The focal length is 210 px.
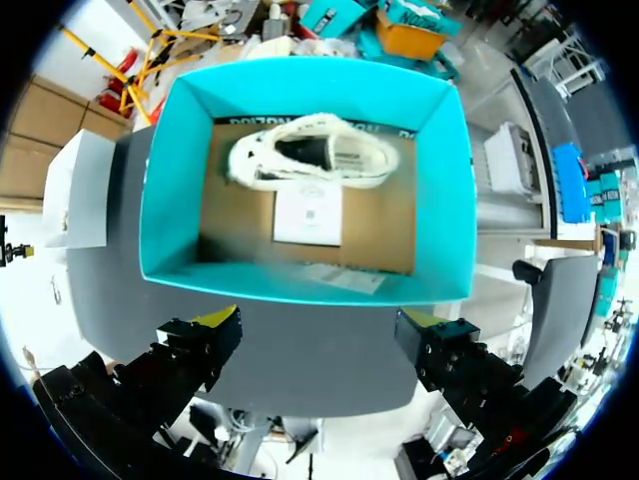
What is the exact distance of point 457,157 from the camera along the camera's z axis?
0.220m

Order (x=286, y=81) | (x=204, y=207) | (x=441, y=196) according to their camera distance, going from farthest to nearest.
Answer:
(x=204, y=207) > (x=441, y=196) > (x=286, y=81)

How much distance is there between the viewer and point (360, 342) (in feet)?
1.161

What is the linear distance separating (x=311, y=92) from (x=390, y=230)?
0.840 ft

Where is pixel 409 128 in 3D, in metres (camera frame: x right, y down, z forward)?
(0.157, -0.190, 0.312)

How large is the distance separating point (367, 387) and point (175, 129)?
57.9 cm

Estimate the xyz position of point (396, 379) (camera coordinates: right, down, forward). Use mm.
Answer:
(164, 304, 357)

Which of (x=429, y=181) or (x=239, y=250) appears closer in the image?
(x=429, y=181)

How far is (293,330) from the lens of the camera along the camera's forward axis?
1.153ft

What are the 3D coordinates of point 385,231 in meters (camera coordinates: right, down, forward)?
(0.111, -0.010, 0.349)

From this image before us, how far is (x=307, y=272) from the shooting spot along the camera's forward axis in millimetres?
290

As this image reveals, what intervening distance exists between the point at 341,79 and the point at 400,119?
0.125 metres

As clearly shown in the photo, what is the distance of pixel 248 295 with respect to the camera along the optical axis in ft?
0.635

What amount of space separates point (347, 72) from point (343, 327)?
1.309ft

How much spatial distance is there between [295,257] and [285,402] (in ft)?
1.074

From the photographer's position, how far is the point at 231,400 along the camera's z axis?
35.1 cm

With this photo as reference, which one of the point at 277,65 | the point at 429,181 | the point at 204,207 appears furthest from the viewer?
the point at 204,207

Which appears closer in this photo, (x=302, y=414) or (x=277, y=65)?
(x=277, y=65)

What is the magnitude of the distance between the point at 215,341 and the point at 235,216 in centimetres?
29.6

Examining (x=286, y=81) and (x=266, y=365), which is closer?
(x=286, y=81)

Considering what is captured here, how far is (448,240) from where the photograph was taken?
0.817ft

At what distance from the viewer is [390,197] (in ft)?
1.137

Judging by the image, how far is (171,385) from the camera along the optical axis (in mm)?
43
